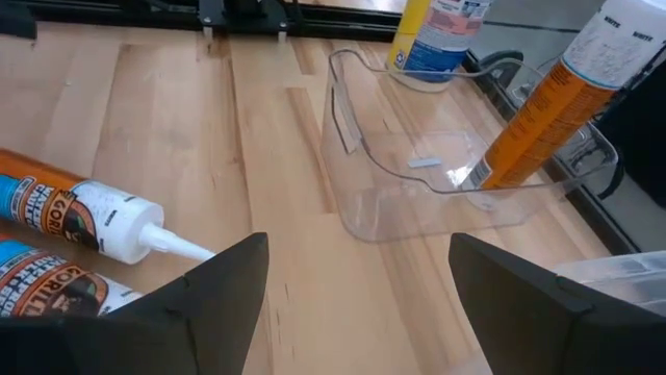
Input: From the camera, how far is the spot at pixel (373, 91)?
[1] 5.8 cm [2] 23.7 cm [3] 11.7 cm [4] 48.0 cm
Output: 4
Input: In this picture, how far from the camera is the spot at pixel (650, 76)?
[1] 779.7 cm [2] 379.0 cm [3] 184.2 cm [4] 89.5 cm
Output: 3
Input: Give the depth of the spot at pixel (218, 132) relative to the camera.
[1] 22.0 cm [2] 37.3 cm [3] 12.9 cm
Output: 2
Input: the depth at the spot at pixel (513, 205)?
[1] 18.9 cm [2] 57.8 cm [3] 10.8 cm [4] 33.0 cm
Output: 4
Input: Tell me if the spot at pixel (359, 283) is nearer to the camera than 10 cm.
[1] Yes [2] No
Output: 2
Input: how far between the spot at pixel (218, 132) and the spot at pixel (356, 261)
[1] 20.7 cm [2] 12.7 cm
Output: 1
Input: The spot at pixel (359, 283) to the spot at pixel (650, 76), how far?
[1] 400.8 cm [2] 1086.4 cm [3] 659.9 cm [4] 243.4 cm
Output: 4
